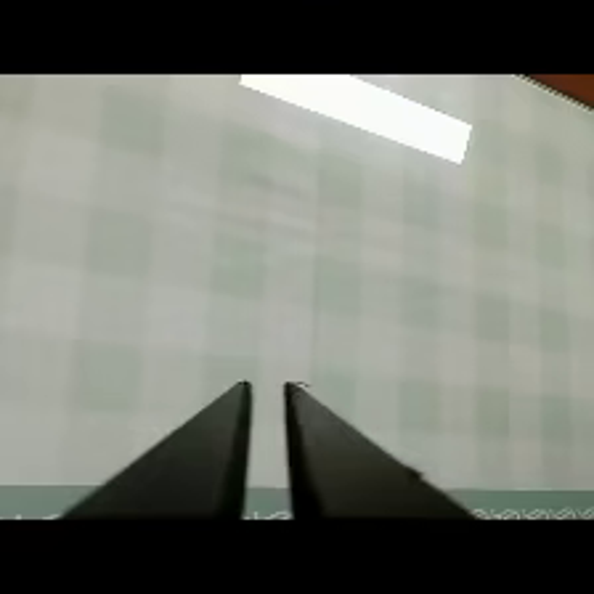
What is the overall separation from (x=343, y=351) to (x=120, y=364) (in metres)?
0.157

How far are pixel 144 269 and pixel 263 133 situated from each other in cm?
13.4

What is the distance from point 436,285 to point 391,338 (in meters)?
0.065

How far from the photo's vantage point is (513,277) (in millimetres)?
545

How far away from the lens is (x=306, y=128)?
45.9 centimetres

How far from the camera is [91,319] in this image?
35.9 cm

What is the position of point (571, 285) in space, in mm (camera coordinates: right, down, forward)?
(270, -20, 583)

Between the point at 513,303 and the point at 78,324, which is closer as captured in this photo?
the point at 78,324

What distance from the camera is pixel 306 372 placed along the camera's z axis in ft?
1.400

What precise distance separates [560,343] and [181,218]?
0.363 meters

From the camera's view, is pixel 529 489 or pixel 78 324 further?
pixel 529 489

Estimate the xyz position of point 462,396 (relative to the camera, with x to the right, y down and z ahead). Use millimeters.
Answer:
(144, 69, 494)

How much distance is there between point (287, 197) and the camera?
44.1 centimetres

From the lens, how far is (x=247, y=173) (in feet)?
1.404

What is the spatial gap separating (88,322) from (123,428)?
0.206ft

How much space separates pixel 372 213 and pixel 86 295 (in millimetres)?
223

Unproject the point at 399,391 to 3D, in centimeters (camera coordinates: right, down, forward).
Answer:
(8.9, 6.1, 46.4)

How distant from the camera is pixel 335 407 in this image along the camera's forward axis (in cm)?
43.4

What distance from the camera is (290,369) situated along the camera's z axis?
42.1 centimetres

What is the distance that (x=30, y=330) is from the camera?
0.342 m
